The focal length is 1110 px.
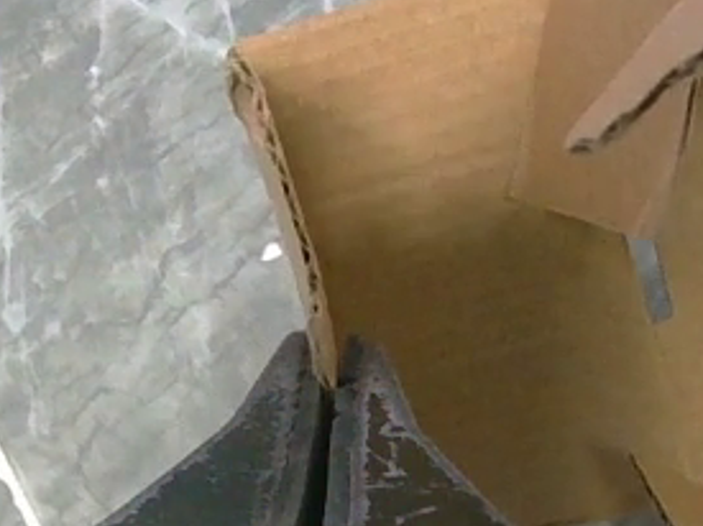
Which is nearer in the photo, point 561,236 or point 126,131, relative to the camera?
point 561,236

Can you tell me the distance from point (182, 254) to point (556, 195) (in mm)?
100

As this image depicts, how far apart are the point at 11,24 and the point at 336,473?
0.737 feet

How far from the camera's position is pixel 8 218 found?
256 millimetres

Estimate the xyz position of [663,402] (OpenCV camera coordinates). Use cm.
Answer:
(5.5, 2.4, 19.3)

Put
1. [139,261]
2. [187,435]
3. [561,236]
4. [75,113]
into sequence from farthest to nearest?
[75,113] → [139,261] → [187,435] → [561,236]

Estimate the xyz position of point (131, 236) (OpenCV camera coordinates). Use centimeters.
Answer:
(-4.9, -0.6, 24.8)

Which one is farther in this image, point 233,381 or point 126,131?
point 126,131

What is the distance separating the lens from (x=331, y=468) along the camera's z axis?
0.098 m

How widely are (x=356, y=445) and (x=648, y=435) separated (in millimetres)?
106

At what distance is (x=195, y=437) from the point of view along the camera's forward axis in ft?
0.725

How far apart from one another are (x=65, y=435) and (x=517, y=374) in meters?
0.096

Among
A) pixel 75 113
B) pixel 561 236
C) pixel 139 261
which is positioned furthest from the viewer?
pixel 75 113

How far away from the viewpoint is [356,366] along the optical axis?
0.129 m

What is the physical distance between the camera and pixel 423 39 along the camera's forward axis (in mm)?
166

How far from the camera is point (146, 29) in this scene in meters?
0.279

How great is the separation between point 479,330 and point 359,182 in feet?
0.107

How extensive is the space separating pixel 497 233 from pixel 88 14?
0.153 meters

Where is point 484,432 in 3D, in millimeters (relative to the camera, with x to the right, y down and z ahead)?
(23, 29, 187)

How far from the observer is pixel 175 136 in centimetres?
26.0

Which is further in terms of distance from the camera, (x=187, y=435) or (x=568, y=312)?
(x=187, y=435)

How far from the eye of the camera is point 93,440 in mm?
224

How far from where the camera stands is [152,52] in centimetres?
27.5
